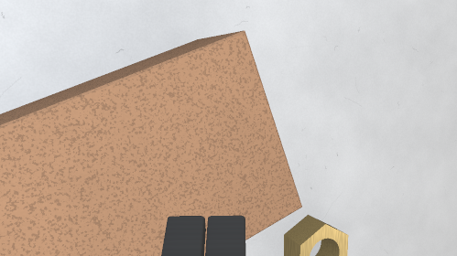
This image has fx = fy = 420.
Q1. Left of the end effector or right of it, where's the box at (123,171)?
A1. Left

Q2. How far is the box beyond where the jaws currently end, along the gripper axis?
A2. 0.9 in

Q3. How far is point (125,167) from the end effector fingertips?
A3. 1.5 in

